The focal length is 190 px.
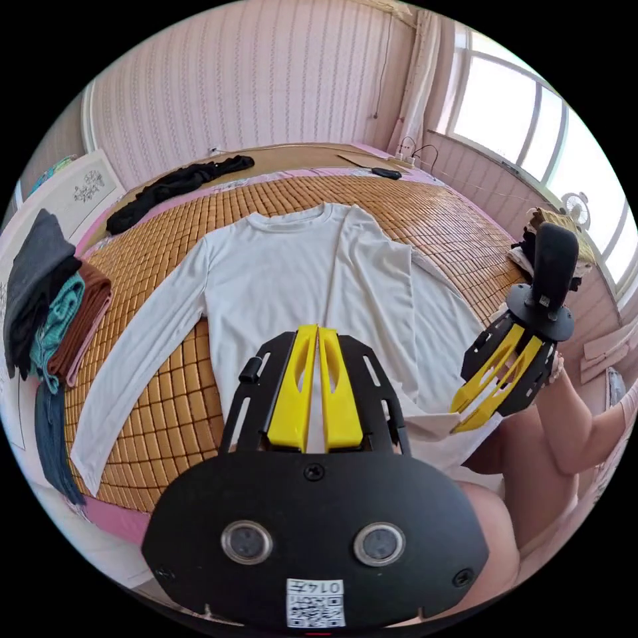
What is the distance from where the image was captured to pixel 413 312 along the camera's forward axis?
322 millimetres

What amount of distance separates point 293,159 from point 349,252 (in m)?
0.97

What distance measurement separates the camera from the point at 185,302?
0.29 metres

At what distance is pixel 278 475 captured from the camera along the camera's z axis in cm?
4.3

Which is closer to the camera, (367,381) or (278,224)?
(367,381)

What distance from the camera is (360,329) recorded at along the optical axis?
0.29m

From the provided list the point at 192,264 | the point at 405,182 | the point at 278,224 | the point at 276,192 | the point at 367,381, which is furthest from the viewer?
the point at 405,182

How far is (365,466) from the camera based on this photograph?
46 mm

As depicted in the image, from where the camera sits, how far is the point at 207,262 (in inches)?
13.51

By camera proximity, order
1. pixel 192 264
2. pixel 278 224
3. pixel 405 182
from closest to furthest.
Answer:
pixel 192 264 → pixel 278 224 → pixel 405 182

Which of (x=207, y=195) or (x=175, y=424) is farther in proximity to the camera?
(x=207, y=195)

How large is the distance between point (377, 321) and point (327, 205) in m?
0.40

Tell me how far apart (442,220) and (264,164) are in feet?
3.16

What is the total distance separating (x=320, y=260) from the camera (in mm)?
380

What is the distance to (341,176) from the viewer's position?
0.71 m

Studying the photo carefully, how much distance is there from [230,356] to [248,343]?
3.4cm

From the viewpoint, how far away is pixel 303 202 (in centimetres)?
52.3

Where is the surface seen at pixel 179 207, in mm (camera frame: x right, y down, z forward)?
(-564, -469, 527)

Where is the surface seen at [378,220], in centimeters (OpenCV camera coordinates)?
(17.7, -31.6, 50.3)

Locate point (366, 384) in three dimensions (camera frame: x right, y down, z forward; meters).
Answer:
(0.021, 0.027, 0.081)

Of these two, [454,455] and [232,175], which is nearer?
[454,455]

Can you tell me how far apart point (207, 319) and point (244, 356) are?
0.354 ft

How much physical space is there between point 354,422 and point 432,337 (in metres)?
0.30
